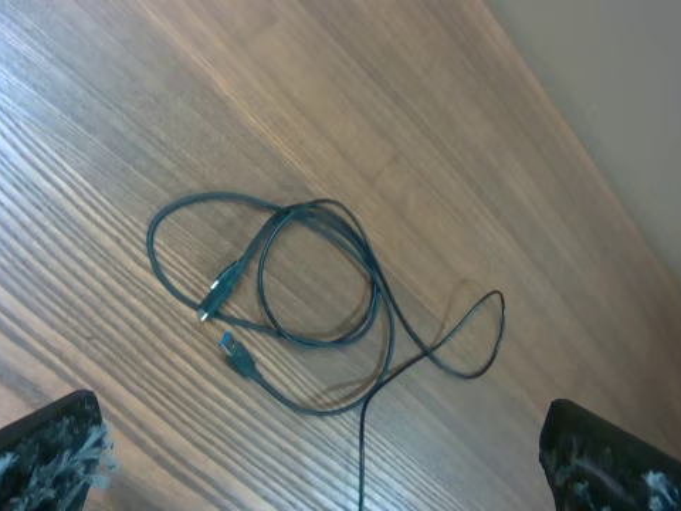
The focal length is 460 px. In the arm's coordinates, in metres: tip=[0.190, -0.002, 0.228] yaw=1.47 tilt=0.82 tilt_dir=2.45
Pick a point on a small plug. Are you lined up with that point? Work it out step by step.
Small plug: at (237, 355)
Where the gripper would land, going straight down: (131, 367)
Error right in the picture: about 0.073 m
Error up in the picture: about 0.008 m
Picture right, in the arm's axes = (cos(yaw), sin(yaw)) = (cos(1.47), sin(1.47)) = (0.101, 0.995)
Picture up, in the arm's axes = (-sin(yaw), cos(yaw)) = (-0.995, 0.101)
Move = error right * picture right + error up * picture up = 0.073 * (0.101, 0.995) + 0.008 * (-0.995, 0.101) = (-0.001, 0.073) m
Goal = tip + move = (0.190, -0.002) + (-0.001, 0.073) = (0.189, 0.071) m
Length of the move = sqrt((-0.001)^2 + 0.073^2) = 0.073 m
Lined up (within 0.02 m)? 0.073 >= 0.02, so no
